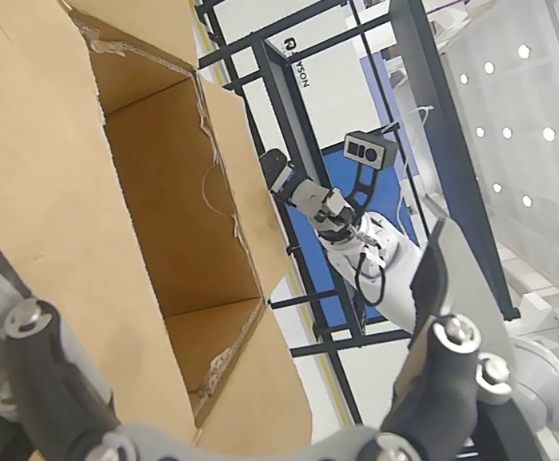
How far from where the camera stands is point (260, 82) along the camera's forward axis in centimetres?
294.4

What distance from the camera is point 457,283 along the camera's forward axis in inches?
4.10

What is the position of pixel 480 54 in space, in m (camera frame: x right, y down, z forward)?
(2.900, -2.532, 5.493)

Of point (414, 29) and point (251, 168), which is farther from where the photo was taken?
point (414, 29)

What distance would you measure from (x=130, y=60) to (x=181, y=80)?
0.270 ft

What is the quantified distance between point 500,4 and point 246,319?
6145mm

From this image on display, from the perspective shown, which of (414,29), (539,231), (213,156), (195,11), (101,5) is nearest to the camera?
(101,5)

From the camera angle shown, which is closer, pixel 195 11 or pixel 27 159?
pixel 27 159

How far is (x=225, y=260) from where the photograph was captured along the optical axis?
0.377 m

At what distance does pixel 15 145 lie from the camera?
0.408ft

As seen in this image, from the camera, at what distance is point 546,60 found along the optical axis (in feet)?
14.961

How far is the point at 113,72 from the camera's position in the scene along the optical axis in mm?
276

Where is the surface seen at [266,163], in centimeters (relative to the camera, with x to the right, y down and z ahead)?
(-1.7, -8.8, 49.8)

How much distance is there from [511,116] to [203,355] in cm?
629.9

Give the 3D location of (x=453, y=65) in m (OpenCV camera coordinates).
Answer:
(2.709, -2.564, 5.921)

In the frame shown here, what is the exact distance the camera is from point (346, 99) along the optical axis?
2882mm

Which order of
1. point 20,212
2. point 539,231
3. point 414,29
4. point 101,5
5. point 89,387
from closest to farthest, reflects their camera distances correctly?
1. point 89,387
2. point 20,212
3. point 101,5
4. point 414,29
5. point 539,231

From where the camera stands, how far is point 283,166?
0.511 metres

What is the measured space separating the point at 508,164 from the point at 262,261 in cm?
648.4

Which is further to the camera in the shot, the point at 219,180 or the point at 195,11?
the point at 195,11

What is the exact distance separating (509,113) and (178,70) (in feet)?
20.451

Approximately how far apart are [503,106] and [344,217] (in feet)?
19.958

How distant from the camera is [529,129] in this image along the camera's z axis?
521.5 centimetres
